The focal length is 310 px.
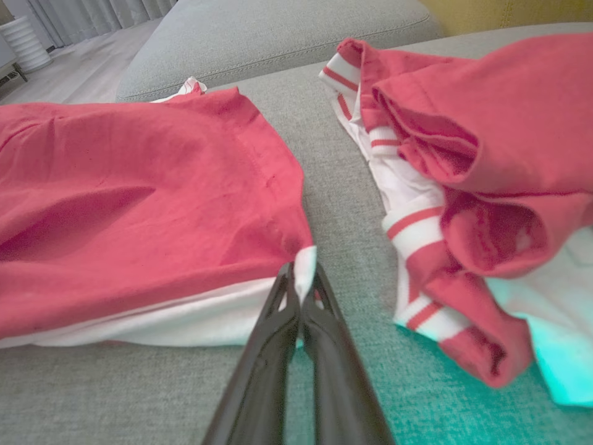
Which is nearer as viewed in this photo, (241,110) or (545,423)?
(545,423)

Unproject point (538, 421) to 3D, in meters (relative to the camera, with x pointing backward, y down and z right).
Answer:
(-0.073, 0.052, 0.064)

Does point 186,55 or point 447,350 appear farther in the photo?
point 186,55

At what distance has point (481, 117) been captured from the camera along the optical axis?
0.356 feet

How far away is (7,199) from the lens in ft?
0.48

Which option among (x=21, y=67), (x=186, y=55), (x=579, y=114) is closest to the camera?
(x=579, y=114)

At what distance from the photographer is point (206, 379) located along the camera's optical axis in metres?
0.09

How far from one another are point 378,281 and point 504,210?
0.04 m

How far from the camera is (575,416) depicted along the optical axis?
2.86 inches

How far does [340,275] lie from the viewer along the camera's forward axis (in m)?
0.11

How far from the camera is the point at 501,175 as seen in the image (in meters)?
0.08

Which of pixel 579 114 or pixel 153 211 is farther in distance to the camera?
pixel 153 211

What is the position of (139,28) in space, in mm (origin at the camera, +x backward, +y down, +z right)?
(-2899, -1793, -1451)

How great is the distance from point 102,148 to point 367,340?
0.16 m

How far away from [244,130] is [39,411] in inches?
5.68

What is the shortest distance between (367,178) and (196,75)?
42.3 cm

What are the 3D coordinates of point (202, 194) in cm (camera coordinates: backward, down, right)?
(-14.1, -1.3, -4.3)

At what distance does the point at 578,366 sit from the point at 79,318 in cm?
15.6

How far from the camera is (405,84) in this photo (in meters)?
0.13

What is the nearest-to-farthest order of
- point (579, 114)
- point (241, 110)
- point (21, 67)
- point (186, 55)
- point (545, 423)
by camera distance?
point (545, 423) < point (579, 114) < point (241, 110) < point (186, 55) < point (21, 67)

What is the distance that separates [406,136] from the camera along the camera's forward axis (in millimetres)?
131

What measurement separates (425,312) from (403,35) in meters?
0.50

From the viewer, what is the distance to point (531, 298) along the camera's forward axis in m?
0.08
